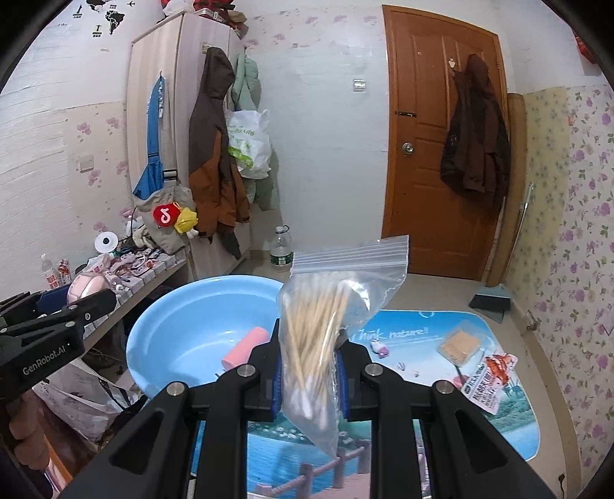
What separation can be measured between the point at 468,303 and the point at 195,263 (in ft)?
5.760

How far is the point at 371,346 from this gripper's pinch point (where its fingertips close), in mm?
275

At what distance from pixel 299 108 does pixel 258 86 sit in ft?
1.109

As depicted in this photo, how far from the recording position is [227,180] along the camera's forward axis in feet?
3.386

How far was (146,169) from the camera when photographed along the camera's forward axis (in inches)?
33.86

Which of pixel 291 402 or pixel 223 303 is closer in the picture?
pixel 291 402

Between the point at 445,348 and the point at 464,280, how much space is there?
5.259ft

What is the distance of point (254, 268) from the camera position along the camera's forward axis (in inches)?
70.10

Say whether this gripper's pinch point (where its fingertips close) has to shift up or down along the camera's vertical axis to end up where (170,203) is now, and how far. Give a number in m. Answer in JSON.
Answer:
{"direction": "up", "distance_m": 0.308}

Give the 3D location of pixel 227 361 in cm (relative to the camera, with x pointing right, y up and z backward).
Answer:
(-11.6, -14.1, -30.2)

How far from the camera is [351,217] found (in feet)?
5.346

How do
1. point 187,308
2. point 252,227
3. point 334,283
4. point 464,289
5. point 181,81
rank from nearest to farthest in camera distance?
point 334,283 < point 187,308 < point 181,81 < point 464,289 < point 252,227

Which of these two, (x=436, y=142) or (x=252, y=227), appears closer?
(x=436, y=142)

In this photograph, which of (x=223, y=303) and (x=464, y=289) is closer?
(x=223, y=303)

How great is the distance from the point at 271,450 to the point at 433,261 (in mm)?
1730

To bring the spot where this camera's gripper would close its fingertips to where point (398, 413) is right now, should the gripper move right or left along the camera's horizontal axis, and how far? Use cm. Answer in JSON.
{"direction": "right", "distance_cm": 2.4}

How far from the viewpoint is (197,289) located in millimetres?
370

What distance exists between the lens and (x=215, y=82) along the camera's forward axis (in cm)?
82.0

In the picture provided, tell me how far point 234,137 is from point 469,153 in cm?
133.6

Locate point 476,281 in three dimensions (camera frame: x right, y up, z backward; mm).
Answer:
(1377, -150, -1561)

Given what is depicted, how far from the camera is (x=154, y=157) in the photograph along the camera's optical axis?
0.854m

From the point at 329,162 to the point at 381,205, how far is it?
46.4cm

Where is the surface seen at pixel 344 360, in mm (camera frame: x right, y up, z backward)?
(13, -36, -82)

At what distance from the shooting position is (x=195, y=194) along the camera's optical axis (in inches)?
39.33

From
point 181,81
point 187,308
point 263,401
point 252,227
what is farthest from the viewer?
point 252,227

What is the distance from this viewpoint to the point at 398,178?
1417 millimetres

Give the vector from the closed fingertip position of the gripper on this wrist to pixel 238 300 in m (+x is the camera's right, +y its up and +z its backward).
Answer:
(-0.119, -0.028, -0.258)
